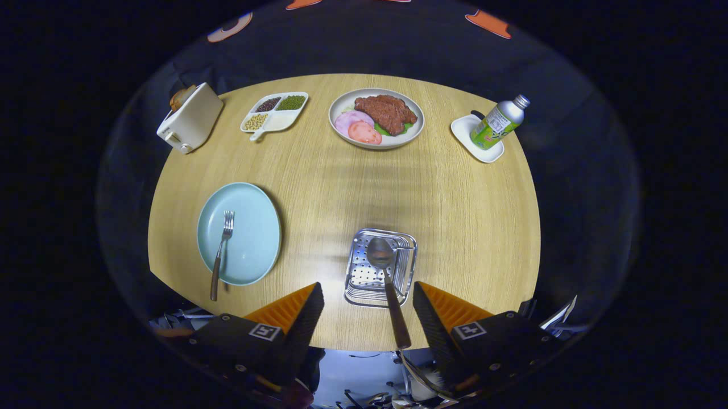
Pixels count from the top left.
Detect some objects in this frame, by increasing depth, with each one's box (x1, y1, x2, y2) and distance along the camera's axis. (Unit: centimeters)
1. green bottle: [470, 95, 530, 150]; 22.0 cm
2. metal strainer tray: [344, 228, 417, 308]; 26.3 cm
3. light blue plate: [197, 182, 281, 286]; 27.5 cm
4. fork with wooden handle: [210, 210, 234, 301]; 28.6 cm
5. brown meat patty: [354, 95, 417, 136]; 32.7 cm
6. tomato slice: [348, 121, 382, 145]; 33.0 cm
7. white divided dish: [240, 91, 309, 141]; 33.5 cm
8. white divided dish: [329, 88, 425, 150]; 35.1 cm
9. white divided dish: [450, 114, 504, 163]; 35.4 cm

